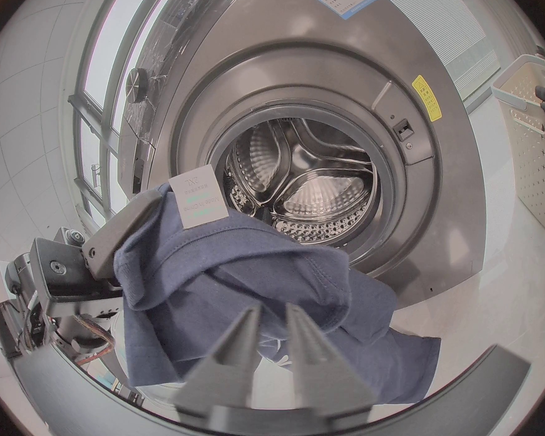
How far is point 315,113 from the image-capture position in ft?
0.529

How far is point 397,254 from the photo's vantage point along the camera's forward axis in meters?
0.249

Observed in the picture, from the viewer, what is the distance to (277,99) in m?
0.164

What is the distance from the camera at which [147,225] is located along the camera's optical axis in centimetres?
8.7

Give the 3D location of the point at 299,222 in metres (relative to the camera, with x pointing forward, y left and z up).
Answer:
(0.575, -0.097, -0.016)

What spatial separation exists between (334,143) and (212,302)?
1.572 feet

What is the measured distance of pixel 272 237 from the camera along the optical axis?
9.6 centimetres

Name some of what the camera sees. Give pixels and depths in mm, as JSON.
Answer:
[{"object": "hanging cloth", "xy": [220, 279], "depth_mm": 89}]

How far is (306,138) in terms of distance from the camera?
1.412 feet

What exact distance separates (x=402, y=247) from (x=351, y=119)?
23.6cm

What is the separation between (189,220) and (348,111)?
7.66 inches

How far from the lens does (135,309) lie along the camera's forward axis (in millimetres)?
68

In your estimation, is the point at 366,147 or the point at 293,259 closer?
the point at 293,259

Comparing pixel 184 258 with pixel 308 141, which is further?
pixel 308 141

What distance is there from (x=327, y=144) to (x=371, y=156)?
0.944ft

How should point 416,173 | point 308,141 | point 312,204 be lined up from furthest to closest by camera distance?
point 312,204
point 308,141
point 416,173

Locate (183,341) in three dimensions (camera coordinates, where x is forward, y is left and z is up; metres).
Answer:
(0.089, 0.064, -0.089)

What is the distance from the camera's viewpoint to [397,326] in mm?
334
